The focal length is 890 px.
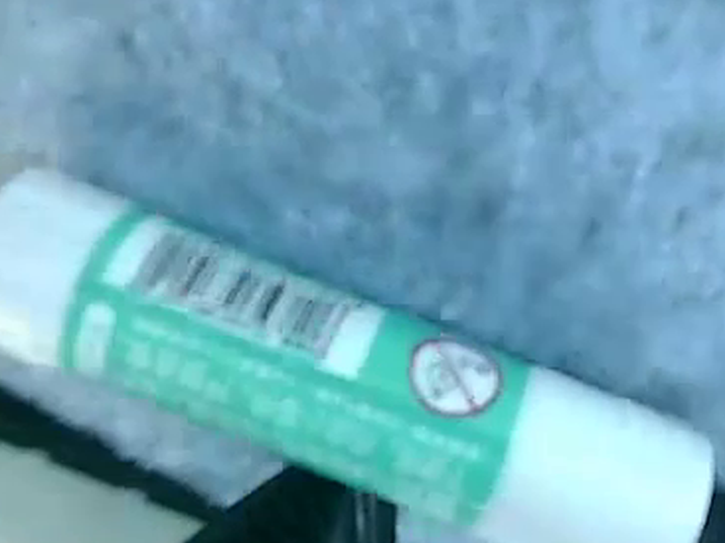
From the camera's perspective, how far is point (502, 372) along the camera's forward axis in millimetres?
101

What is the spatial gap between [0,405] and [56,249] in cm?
4.5

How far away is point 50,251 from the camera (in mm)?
103

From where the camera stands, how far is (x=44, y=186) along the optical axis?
107mm

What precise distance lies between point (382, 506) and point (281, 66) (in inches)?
2.22

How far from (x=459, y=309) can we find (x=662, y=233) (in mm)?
26

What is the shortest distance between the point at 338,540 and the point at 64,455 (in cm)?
5.1

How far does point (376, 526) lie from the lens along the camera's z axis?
0.116 meters

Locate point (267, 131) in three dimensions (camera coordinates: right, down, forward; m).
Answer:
(-0.010, -0.016, 0.101)

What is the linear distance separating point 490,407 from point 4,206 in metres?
0.059

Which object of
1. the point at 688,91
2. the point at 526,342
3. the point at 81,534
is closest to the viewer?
the point at 688,91

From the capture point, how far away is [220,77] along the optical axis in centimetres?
9.9

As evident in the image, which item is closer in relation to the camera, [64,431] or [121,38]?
[121,38]

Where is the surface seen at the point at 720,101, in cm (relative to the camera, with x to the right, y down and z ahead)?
(3.4, -1.6, 8.2)

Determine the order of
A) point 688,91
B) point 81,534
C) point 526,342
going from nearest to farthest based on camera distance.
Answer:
point 688,91
point 526,342
point 81,534

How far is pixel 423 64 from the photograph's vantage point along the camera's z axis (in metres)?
0.090

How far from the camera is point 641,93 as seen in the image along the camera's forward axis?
3.33 inches

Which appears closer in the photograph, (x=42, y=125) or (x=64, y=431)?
(x=42, y=125)

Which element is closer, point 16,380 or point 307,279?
point 307,279

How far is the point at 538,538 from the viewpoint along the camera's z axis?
101mm

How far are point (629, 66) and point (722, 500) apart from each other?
57mm

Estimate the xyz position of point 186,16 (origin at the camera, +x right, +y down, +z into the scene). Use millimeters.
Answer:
(-18, -27, 96)

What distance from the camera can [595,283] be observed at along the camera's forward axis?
0.099 metres
